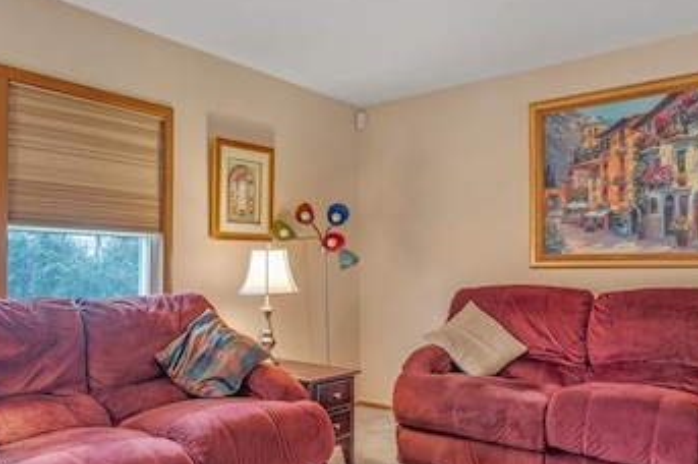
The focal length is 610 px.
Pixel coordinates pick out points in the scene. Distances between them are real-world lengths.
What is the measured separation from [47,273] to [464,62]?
2.89 metres

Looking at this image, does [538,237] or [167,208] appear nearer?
[167,208]

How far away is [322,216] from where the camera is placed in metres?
4.70

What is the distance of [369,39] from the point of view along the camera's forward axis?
3730 mm

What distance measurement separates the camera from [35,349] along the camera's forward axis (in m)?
2.32

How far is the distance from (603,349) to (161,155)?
2708 mm

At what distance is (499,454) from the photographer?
324cm

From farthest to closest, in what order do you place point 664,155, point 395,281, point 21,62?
point 395,281 > point 664,155 > point 21,62

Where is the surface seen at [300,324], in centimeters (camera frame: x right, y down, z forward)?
(-37, 68, 441)

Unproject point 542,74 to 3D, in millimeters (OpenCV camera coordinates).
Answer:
(1213, -1006, 4411)

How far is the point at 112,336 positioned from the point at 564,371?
2.54 m

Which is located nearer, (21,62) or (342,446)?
(21,62)

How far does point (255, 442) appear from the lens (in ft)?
7.37

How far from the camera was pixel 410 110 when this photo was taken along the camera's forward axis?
492cm

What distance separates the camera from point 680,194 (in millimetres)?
3935

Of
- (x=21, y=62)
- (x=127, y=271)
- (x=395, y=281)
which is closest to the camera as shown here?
(x=21, y=62)

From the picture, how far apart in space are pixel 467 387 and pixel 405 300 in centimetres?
148

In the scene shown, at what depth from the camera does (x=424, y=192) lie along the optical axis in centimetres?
481

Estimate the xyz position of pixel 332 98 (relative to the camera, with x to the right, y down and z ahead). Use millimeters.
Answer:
(-157, -1012, 4876)

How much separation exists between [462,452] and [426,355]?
0.62m

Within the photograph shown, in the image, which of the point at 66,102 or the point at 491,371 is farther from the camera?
the point at 491,371

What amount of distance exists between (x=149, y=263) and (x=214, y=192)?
64cm

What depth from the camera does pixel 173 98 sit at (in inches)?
140
